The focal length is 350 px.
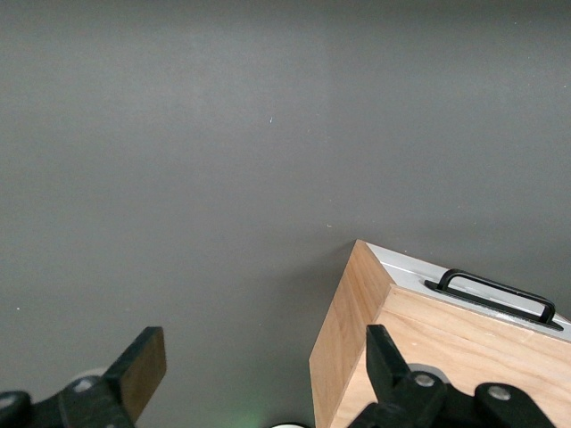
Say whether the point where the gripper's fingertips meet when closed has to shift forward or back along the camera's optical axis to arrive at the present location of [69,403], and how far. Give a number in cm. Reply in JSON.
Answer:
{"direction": "back", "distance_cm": 6.6}

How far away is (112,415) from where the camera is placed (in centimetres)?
8.6

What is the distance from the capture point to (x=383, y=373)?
123 mm

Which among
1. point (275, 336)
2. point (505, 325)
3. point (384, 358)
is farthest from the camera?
point (275, 336)

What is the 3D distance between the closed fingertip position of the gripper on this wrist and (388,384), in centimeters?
6.5

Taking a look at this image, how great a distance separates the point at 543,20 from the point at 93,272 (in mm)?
868

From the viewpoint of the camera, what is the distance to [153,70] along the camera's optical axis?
0.56 m

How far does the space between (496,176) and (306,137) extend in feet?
1.10

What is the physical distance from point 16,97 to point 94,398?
0.66 meters

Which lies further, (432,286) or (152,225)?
(152,225)

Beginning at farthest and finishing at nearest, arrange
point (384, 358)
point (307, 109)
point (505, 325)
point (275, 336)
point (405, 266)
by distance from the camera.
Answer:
point (275, 336) > point (307, 109) > point (405, 266) > point (505, 325) > point (384, 358)

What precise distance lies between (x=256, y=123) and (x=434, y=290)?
37.1 cm

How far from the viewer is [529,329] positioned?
423 mm

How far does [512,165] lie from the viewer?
1.928ft

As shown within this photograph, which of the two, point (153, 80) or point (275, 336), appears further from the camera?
point (275, 336)

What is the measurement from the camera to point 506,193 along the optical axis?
598 mm

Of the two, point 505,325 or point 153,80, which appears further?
point 153,80

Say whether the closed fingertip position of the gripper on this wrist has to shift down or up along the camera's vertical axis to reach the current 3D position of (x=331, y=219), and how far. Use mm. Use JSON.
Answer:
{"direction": "up", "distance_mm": 59}

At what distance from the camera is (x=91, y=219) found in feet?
2.00

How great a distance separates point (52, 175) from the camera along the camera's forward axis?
0.59 metres

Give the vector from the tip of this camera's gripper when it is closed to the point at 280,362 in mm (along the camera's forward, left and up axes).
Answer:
(508, 5, -220)

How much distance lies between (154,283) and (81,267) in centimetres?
13.6

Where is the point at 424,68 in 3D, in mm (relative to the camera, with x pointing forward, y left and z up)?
(554, -220, 242)

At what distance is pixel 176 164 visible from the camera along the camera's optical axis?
588mm

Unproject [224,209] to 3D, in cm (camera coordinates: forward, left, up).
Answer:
(60.6, 11.2, 1.4)

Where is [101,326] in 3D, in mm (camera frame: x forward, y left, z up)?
(656, 358, -209)

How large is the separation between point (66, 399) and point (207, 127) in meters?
0.52
